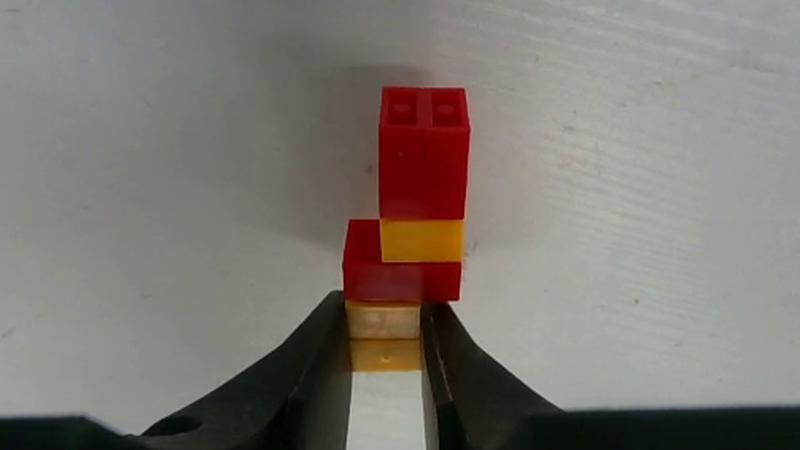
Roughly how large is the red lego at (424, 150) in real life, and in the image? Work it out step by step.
Real size: about 2.5 cm
Edges: (424, 88), (424, 218)
Apparent size = 218 - 88 = 130 px
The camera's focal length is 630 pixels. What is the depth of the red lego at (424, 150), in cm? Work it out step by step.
Distance from the camera = focal length * real size / apparent size = 630 * 2.5 / 130 = 12.1 cm
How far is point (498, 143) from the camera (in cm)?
14.1
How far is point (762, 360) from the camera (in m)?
0.176
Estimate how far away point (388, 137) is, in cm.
11.1
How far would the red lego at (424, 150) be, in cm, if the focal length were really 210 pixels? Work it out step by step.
Distance from the camera = focal length * real size / apparent size = 210 * 2.5 / 130 = 4.0 cm
